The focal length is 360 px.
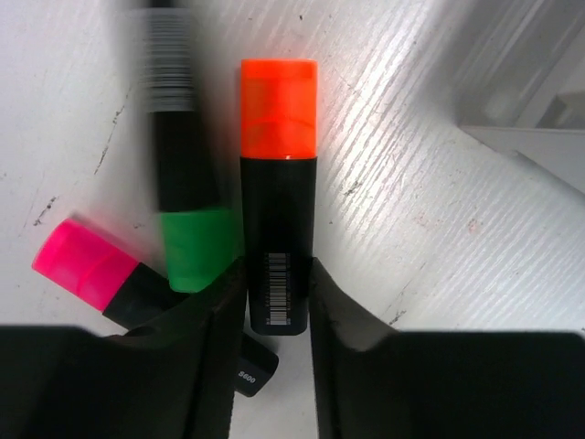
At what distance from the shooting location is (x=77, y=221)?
5.77 inches

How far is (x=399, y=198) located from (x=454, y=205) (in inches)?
0.87

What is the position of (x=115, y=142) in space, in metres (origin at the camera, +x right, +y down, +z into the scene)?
(-0.068, -0.032, 0.137)

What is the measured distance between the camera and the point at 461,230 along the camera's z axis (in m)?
0.144

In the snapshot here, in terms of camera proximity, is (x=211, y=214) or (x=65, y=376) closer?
(x=65, y=376)

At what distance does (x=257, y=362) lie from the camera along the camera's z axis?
0.150 meters

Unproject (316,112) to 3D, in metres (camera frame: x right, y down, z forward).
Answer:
(0.009, -0.042, 0.133)

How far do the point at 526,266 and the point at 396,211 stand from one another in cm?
6.1

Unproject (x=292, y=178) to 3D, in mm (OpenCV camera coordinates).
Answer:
(0, -16, 122)

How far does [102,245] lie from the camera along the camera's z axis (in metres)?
0.142

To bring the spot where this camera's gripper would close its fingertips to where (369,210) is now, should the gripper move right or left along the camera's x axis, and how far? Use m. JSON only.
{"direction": "right", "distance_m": 0.037}

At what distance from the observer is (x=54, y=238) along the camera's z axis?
0.452 ft

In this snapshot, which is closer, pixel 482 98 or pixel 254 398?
pixel 482 98

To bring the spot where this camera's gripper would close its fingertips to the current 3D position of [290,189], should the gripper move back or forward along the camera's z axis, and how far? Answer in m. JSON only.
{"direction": "back", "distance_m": 0.026}

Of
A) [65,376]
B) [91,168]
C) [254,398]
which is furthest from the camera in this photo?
[254,398]

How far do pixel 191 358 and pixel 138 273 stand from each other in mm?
86

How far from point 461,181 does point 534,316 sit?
7.2cm

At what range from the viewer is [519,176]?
13.8 centimetres

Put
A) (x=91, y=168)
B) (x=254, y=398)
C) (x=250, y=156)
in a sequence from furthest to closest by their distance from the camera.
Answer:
1. (x=254, y=398)
2. (x=91, y=168)
3. (x=250, y=156)

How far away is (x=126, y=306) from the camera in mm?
139

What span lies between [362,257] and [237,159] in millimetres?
64

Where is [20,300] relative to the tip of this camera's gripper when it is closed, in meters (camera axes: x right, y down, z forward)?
(-0.116, 0.017, 0.009)

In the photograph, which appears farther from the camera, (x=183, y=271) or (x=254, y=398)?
(x=254, y=398)

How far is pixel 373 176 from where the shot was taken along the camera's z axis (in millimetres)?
139

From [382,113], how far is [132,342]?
0.111 m

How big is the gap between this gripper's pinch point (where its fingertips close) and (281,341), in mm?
38

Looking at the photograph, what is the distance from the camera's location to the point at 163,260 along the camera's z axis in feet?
0.495
